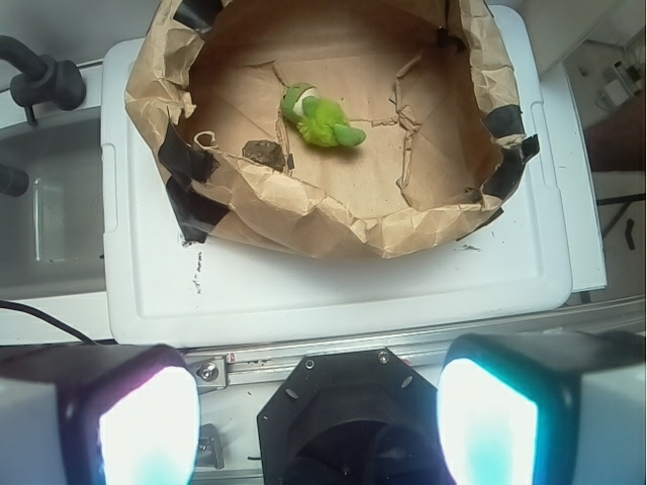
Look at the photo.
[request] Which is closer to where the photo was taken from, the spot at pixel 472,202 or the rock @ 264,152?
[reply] The spot at pixel 472,202
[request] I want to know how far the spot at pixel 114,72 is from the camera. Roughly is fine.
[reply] 31cm
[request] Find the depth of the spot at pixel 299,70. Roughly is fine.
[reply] 30cm
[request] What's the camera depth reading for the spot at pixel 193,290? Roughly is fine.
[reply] 29cm
